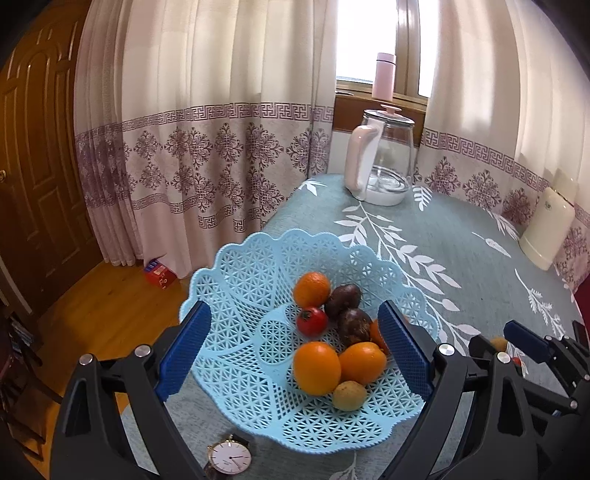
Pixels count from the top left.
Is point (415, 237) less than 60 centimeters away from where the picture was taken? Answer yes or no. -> yes
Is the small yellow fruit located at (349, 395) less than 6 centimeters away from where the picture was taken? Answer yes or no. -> no
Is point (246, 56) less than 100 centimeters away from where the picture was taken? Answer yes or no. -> yes
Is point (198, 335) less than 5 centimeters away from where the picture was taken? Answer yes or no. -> no
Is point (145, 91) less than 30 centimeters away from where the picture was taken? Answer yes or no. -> no
